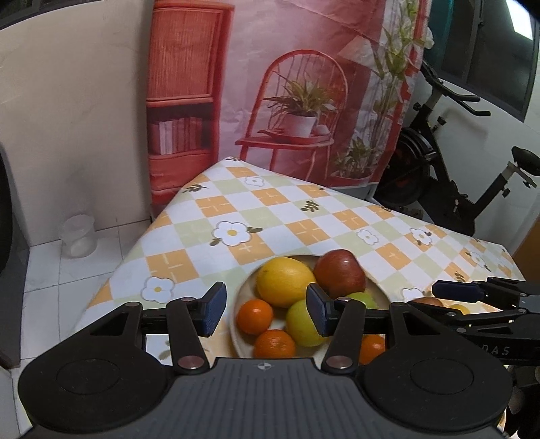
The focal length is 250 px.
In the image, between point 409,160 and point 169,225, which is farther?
point 409,160

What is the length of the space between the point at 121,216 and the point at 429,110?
1666 millimetres

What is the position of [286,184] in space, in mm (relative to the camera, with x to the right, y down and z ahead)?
(43, -89, 513)

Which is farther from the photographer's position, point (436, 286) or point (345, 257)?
point (345, 257)

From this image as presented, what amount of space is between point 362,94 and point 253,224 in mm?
875

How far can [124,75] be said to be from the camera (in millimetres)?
674

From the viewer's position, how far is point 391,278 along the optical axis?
34.3 cm

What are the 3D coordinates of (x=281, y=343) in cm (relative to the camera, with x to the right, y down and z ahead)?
(1.5, 10.1, 20.4)

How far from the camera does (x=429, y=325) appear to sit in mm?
68

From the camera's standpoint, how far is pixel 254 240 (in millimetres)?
359

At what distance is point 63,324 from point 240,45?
1.042 m

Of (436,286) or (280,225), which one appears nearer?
(436,286)

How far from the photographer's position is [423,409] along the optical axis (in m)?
0.036

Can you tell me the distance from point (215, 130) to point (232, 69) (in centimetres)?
19.1

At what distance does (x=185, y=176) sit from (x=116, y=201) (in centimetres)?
45.4

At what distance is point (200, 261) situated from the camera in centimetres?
30.9

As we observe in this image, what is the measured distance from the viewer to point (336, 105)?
0.876m

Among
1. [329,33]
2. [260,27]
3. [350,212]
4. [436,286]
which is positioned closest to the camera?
[436,286]

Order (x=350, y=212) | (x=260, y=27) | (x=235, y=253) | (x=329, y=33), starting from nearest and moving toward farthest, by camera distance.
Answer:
(x=235, y=253) < (x=350, y=212) < (x=260, y=27) < (x=329, y=33)

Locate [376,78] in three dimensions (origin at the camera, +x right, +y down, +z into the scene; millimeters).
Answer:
(482, -651, 876)

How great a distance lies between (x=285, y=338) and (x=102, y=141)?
95.8 cm

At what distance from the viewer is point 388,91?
957mm

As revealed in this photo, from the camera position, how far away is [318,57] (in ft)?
2.295
